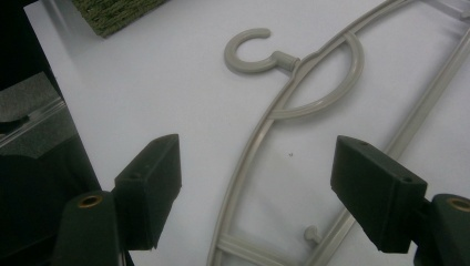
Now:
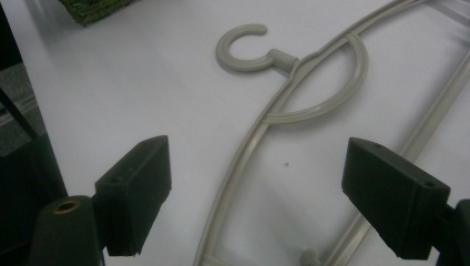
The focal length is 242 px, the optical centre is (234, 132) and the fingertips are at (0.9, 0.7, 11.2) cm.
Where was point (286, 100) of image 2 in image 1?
[289, 97]
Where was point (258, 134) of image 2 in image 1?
[265, 128]
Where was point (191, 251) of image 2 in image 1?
[209, 231]
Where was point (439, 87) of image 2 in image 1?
[431, 78]
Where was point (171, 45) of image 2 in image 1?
[183, 52]
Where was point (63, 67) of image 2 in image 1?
[88, 76]
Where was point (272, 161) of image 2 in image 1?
[277, 152]
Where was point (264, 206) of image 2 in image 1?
[271, 191]
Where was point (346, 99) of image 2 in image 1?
[344, 93]
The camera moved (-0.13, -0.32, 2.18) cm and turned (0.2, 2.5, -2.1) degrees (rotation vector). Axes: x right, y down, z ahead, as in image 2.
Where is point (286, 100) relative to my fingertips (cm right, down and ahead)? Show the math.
Same point in image 1: (289, 97)
Lens distortion: small
Without the rotation = (289, 97) rotated by (-0.2, -2.5, 2.1) degrees = (279, 100)
Parallax in x = 279 - 286 = -7 px, too small to triangulate
Depth by eye ≈ 19.4 cm
Right of the camera = (x - centre x) * depth / focal length = (286 - 234) * 19.4 / 242 = 4.2 cm
Down from the camera = (y - centre y) * depth / focal length = (100 - 132) * 19.4 / 242 = -2.6 cm
From the fingertips = (right, down, depth) - fingertips = (4.2, -2.6, 19.4) - (0.9, 0.7, 11.2) = (3.3, -3.3, 8.2) cm
Between the fingers? no
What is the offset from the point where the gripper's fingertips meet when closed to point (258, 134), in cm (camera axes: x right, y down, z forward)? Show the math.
Same point in image 1: (265, 128)
Lens distortion: small
Without the rotation = (265, 128) rotated by (-0.2, -2.5, 2.1) degrees = (254, 130)
Parallax in x = 254 - 258 = -4 px, too small to triangulate
Depth by eye ≈ 17.8 cm
Right of the camera = (x - centre x) * depth / focal length = (258 - 234) * 17.8 / 242 = 1.8 cm
Down from the camera = (y - centre y) * depth / focal length = (134 - 132) * 17.8 / 242 = 0.1 cm
From the fingertips = (right, down, depth) - fingertips = (1.8, 0.1, 17.8) - (0.9, 0.7, 11.2) = (0.9, -0.6, 6.6) cm
Between the fingers? no
